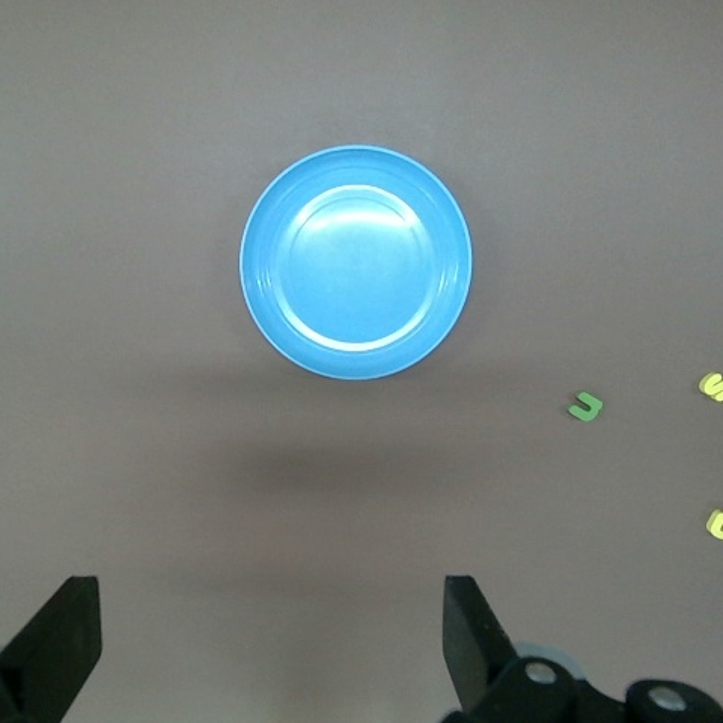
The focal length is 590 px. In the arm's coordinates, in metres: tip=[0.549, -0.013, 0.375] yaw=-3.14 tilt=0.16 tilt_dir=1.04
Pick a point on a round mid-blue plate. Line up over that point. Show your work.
Round mid-blue plate: at (357, 256)
Going straight down, the gripper lands at: (332, 345)
Error right in the image ≈ 0.022 m
Error up in the image ≈ 0.078 m
Image right, in the arm's axes = (cos(yaw), sin(yaw)) = (cos(-3.14), sin(-3.14)) = (-1.000, -0.002)
Image up, in the arm's axes = (-sin(yaw), cos(yaw)) = (0.002, -1.000)
Move = error right × image right + error up × image up = 0.022 × (-1.000, -0.002) + 0.078 × (0.002, -1.000) = (-0.022, -0.078) m
Target = tip + move = (0.549, -0.013) + (-0.022, -0.078) = (0.527, -0.091) m
Distance to move = √((-0.022)² + (-0.078)²) = 0.081 m
Already lined up (within 0.02 m)? 0.081 ≥ 0.02, so no
